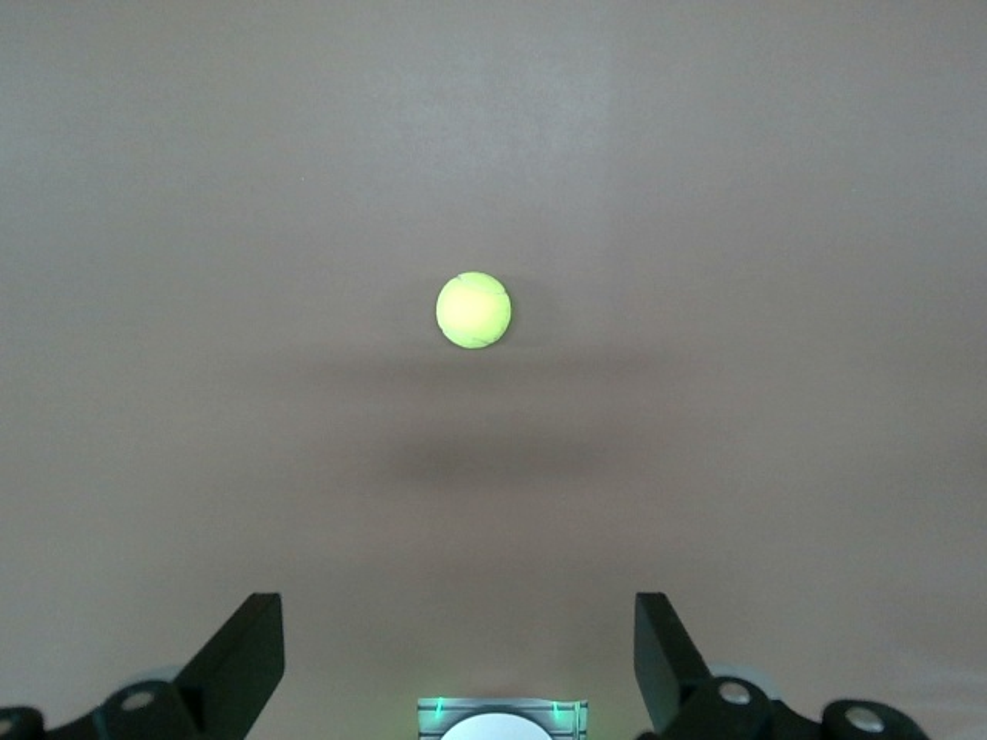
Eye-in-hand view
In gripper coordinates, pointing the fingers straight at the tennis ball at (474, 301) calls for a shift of 0.011 m to the left and 0.096 m up.
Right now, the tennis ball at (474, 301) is 0.368 m from the gripper tips.
